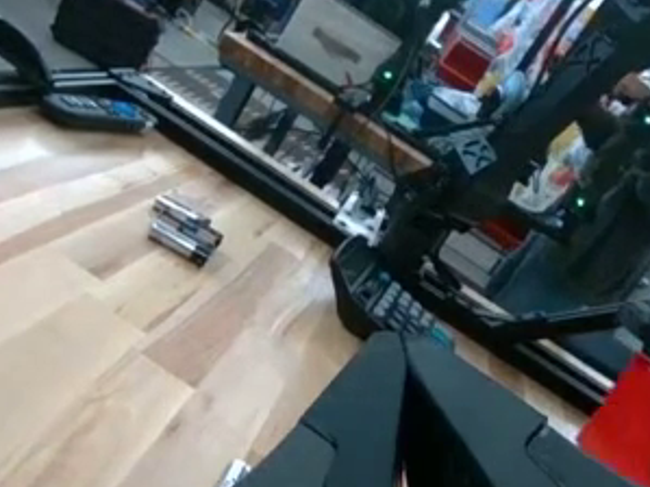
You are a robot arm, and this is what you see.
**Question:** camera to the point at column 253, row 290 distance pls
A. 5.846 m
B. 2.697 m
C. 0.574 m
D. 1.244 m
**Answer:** C. 0.574 m

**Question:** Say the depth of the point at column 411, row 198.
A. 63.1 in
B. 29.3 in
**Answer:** B. 29.3 in

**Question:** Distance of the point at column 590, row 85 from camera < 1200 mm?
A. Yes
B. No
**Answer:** A. Yes

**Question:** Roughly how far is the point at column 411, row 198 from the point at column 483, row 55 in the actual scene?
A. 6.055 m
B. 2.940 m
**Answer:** B. 2.940 m

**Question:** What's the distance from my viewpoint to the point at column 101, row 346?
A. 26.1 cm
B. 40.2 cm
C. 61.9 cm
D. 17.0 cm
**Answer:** B. 40.2 cm

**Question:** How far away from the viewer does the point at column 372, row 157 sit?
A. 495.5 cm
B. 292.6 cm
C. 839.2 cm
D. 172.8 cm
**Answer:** D. 172.8 cm

